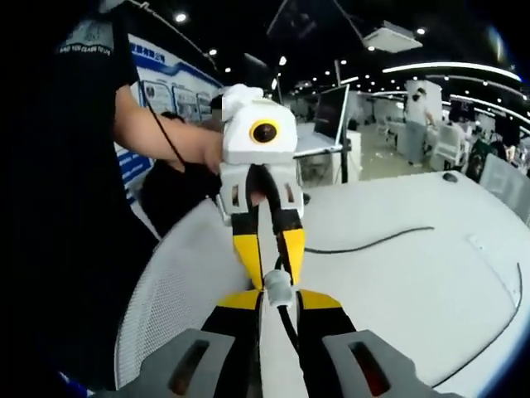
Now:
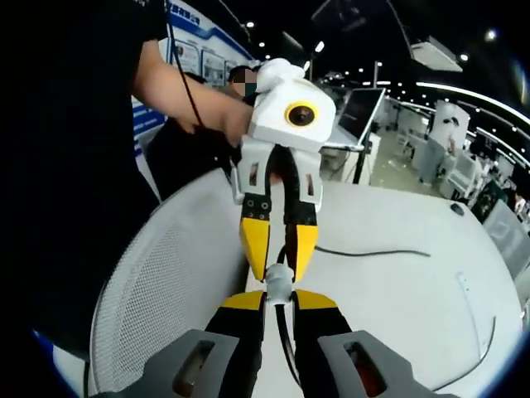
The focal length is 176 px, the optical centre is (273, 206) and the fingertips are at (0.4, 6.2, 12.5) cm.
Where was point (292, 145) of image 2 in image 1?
[266, 161]
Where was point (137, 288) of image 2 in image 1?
[151, 322]
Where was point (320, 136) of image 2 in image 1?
[288, 147]
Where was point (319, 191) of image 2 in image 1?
[299, 197]
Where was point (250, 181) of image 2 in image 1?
[233, 202]
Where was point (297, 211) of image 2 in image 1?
[281, 219]
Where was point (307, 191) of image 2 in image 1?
[288, 199]
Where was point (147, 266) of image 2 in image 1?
[157, 300]
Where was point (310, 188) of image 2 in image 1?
[290, 196]
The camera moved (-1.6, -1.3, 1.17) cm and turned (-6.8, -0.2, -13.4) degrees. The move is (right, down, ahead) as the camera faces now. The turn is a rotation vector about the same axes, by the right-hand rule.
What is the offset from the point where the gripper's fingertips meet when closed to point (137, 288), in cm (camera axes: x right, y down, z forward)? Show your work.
Same point in image 1: (151, 322)
Lens distortion: too large to triangulate
Estimated depth: about 15.0 cm
Right of the camera: about -16.9 cm
Down from the camera: about 10.2 cm
From the fingertips = (right, down, depth) - fingertips = (-16.9, 10.2, 15.0) - (0.4, 6.2, 12.5) = (-17.3, 4.0, 2.5) cm
Between the fingers? no
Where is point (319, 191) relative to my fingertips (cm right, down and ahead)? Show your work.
Same point in image 1: (299, 197)
Lens distortion: too large to triangulate
Estimated depth: about 16.8 cm
Right of the camera = (x - centre x) * depth / focal length = (319 - 273) * 16.8 / 176 = 4.4 cm
Down from the camera = (y - centre y) * depth / focal length = (191 - 206) * 16.8 / 176 = -1.4 cm
From the fingertips = (right, down, depth) - fingertips = (4.4, -1.4, 16.8) - (0.4, 6.2, 12.5) = (4.0, -7.6, 4.3) cm
Between the fingers? no
